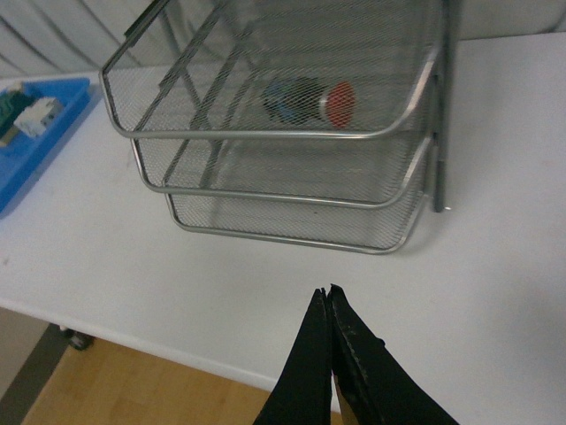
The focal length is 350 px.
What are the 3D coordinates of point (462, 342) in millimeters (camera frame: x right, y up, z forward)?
(146, -103, 286)

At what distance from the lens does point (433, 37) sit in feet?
0.771

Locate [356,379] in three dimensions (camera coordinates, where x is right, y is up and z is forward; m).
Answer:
(0.014, -0.032, 0.069)

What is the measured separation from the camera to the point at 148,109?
326 millimetres

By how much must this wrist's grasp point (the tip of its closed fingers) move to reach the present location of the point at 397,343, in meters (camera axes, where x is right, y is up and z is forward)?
(0.090, -0.086, 0.199)

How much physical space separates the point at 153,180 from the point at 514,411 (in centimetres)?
36.6

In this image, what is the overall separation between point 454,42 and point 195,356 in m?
0.357

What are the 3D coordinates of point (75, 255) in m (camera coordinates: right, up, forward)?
(-0.280, -0.052, 0.472)

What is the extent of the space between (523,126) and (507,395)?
10.88 inches

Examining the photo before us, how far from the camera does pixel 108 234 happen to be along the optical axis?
475 millimetres

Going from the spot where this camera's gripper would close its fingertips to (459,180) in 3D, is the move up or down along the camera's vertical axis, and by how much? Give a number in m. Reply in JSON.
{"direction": "up", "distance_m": 0.060}

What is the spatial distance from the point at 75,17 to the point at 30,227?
365 mm

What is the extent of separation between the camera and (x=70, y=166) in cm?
58.7

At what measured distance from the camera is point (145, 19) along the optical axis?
33.7cm

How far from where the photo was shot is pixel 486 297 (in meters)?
0.299

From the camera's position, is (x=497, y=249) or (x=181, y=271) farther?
(x=181, y=271)

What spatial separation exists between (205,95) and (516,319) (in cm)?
37.5

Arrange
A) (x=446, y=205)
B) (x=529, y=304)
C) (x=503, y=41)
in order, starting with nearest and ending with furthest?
(x=529, y=304)
(x=446, y=205)
(x=503, y=41)

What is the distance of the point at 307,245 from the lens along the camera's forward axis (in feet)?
1.227

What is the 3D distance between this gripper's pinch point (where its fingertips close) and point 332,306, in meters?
0.014

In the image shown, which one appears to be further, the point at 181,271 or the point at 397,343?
the point at 181,271

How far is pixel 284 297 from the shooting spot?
35.2 cm

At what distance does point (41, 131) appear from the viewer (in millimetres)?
647

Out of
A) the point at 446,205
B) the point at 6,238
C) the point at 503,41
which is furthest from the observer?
the point at 6,238

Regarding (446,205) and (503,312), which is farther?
(446,205)

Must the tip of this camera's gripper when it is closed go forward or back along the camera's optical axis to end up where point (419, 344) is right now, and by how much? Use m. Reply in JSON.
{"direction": "forward", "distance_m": 0.194}

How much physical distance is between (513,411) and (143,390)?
116.1 centimetres
